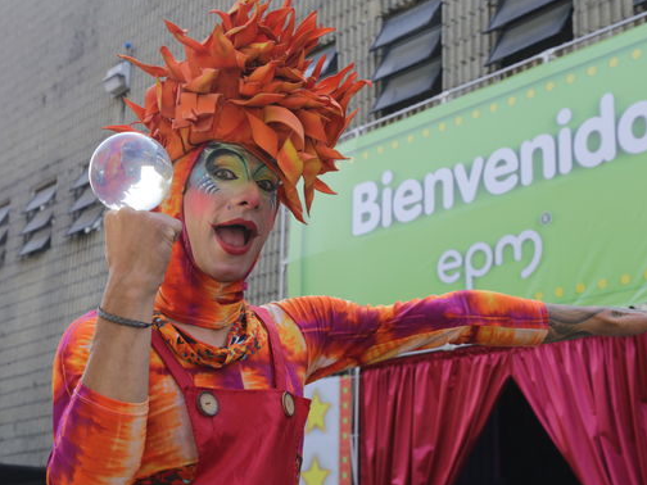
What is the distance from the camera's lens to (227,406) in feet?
7.38

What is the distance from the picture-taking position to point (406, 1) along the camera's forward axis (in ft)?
30.2

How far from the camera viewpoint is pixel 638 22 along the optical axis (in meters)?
6.72

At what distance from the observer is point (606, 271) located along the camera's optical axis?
5677 millimetres

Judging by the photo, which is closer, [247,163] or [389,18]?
[247,163]

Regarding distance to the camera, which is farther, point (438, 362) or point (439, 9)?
point (439, 9)

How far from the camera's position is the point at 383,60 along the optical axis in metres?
9.22

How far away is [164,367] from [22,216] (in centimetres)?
1320

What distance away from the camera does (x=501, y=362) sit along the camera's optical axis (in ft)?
21.5

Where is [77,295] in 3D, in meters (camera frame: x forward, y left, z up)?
(12.85, 3.45, -0.75)

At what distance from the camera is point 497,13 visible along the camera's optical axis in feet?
26.2

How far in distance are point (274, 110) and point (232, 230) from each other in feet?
1.16

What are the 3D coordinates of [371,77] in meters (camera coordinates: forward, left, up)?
(9.18, -0.48, 1.65)

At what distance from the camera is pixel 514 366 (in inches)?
255

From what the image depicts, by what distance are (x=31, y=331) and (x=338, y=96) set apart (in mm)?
11871

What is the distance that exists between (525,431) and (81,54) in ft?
32.9

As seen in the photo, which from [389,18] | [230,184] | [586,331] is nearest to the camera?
[230,184]

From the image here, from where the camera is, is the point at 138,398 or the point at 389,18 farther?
the point at 389,18

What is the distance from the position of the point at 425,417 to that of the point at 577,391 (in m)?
1.31

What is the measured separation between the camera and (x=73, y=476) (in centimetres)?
193

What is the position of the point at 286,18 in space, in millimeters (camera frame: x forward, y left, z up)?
(2831, 113, 692)

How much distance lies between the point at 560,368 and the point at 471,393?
750 mm

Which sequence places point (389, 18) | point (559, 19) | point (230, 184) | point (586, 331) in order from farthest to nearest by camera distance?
point (389, 18), point (559, 19), point (586, 331), point (230, 184)
